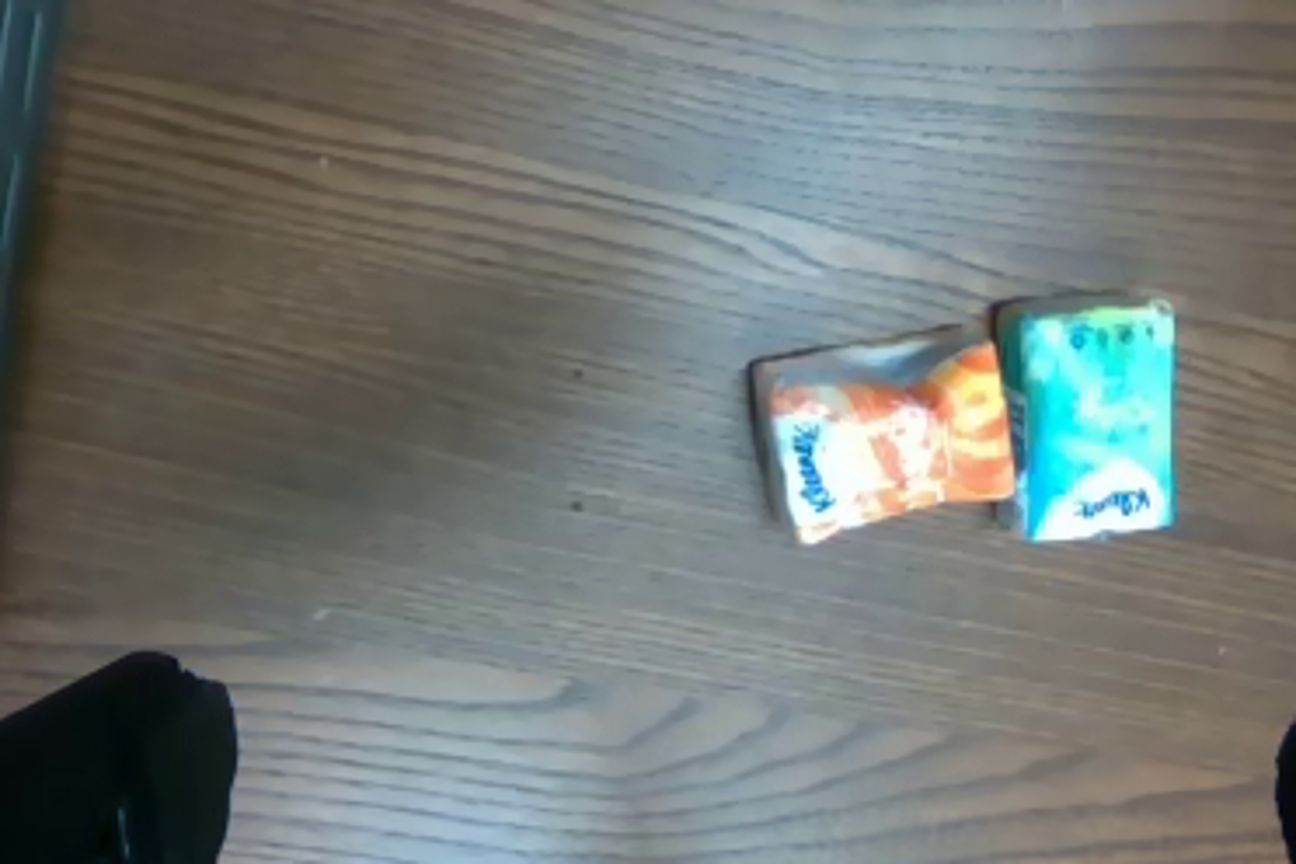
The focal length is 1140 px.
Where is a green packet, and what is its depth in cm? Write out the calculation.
Position in the image: (1081, 343)
Opposite edges: (1083, 297), (1083, 538)
Size in the image = 538 − 297 = 241 px
Real size ≈ 7.6 cm
Depth = focal length × real size / size in the image = 1140 × 7.6 / 241 = 36.0 cm
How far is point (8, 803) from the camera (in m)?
0.072
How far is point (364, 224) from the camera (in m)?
0.342
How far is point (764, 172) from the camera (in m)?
0.357
